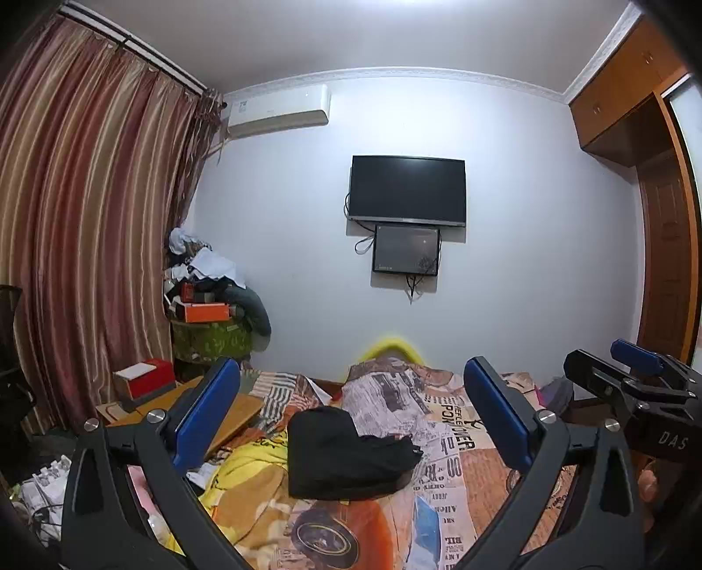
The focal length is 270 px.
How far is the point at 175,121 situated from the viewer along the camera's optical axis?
1398mm

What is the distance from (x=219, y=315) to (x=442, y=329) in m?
1.36

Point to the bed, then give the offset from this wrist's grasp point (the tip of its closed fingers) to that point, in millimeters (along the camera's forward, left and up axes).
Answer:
(461, 496), offset (244, -216, -383)

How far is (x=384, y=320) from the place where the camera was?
5.540 ft

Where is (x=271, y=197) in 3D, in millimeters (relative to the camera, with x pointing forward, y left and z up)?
(1787, 572, 616)

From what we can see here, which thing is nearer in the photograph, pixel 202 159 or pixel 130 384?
pixel 130 384

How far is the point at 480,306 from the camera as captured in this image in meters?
1.56

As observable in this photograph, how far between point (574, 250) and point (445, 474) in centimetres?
177.3

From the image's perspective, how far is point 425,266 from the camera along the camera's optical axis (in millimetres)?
1549

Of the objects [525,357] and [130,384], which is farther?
[525,357]

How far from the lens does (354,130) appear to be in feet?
5.40

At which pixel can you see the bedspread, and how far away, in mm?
(443, 443), 547 mm

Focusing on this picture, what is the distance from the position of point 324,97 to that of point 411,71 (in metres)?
0.68

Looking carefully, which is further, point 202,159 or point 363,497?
point 202,159

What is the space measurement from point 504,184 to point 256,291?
186.1 cm

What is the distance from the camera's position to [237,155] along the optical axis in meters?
1.82

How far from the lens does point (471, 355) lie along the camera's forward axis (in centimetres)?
159.1

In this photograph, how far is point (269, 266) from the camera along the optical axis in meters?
1.81

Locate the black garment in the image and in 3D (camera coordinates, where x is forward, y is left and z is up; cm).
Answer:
(347, 456), at (49.5, 1.0, -37.2)

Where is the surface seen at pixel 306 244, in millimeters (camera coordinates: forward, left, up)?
(1756, 304, 264)
